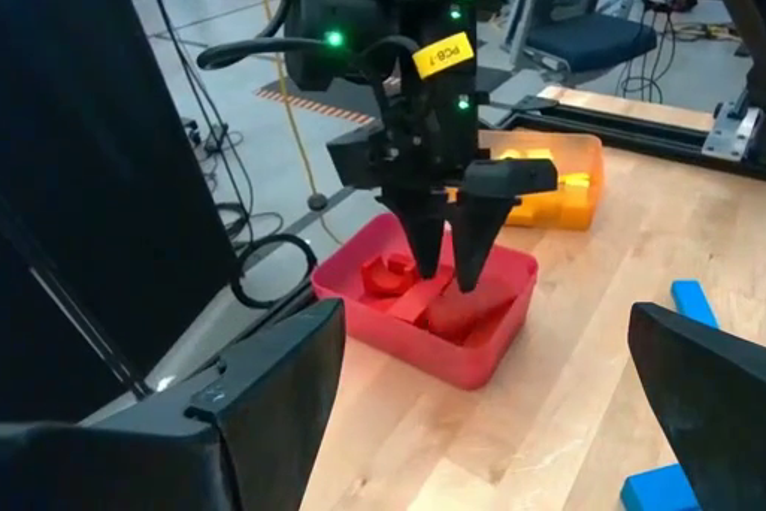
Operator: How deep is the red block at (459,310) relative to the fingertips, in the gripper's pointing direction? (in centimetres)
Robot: 30.3 centimetres more.
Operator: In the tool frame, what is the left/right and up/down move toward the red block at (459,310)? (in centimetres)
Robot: The gripper should go 0.2 centimetres to the right and 15.2 centimetres down.
